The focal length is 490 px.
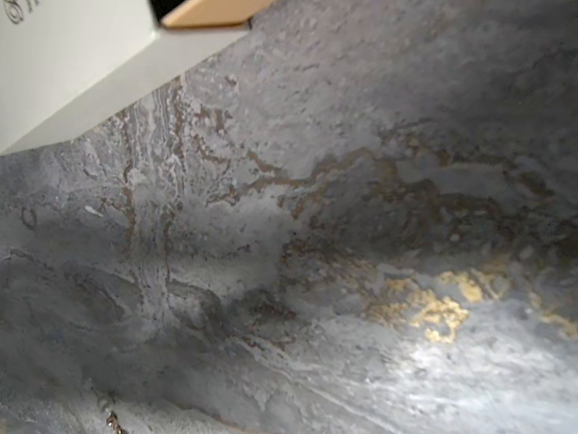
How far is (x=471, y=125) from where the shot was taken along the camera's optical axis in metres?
0.114

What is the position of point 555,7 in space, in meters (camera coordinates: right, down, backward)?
(0.047, -0.035, -0.102)

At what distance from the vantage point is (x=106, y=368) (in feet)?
0.705

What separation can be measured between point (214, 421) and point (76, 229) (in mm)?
94

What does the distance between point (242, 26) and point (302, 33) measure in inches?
0.61

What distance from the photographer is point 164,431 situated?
0.202 metres

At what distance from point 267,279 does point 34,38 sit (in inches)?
3.68

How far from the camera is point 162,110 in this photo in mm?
157

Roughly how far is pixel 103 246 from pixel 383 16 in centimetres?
13.4

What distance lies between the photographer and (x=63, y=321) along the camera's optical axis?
8.84 inches

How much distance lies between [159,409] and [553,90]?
0.172 metres

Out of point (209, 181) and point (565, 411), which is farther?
point (209, 181)

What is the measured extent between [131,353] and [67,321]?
0.046m

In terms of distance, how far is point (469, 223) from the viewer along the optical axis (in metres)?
0.119

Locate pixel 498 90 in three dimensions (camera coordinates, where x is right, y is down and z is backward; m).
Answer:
(0.040, -0.024, -0.110)

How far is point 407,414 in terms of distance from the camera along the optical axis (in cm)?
14.0

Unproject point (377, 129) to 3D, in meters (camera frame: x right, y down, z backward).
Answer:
(0.020, -0.019, -0.124)

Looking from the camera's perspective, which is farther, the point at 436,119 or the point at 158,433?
the point at 158,433

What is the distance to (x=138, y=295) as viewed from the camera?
188 mm

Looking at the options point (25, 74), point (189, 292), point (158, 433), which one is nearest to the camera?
point (25, 74)

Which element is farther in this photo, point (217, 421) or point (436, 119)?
point (217, 421)

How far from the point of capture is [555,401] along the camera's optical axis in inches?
4.72

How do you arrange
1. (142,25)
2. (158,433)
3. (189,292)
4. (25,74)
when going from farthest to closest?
(158,433)
(189,292)
(25,74)
(142,25)
